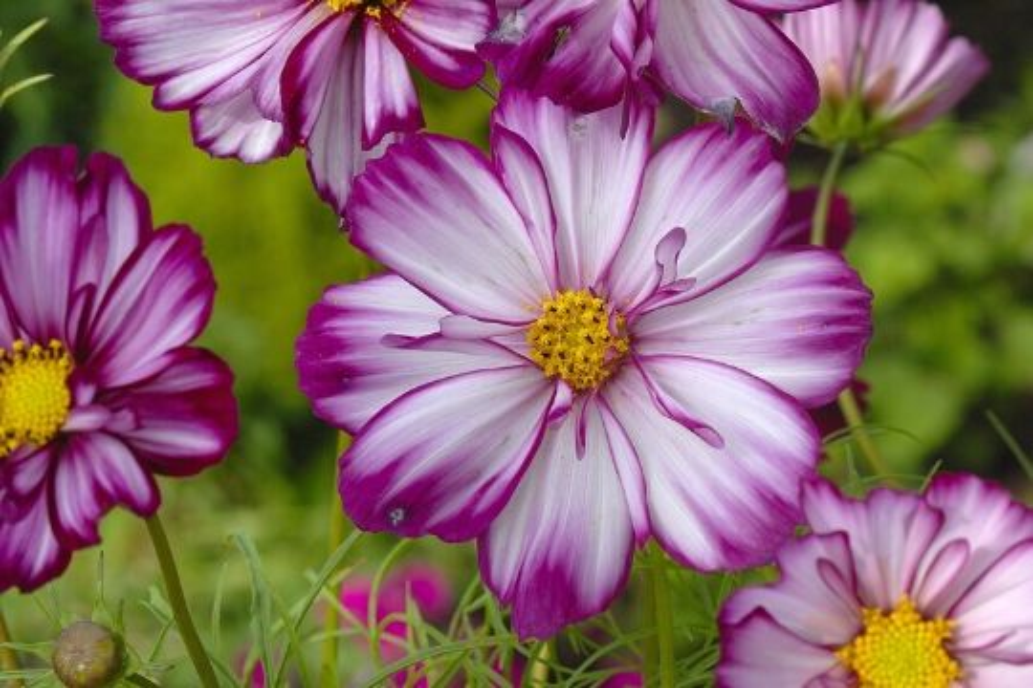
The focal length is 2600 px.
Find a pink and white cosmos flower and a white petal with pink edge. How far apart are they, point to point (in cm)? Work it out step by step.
Pink and white cosmos flower: pixel (578, 350), depth ≈ 34.3 cm
White petal with pink edge: pixel (561, 532), depth ≈ 33.3 cm
Offset across the image ≈ 2.3 cm
Depth offset = 34.3 - 33.3 = 1.0 cm
Straight-line distance = √(offset across the image² + depth offset²) = √(2.3² + 1.0²) = 2.5 cm
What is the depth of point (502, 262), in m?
0.347
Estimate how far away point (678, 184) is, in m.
0.338
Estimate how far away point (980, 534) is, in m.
0.342
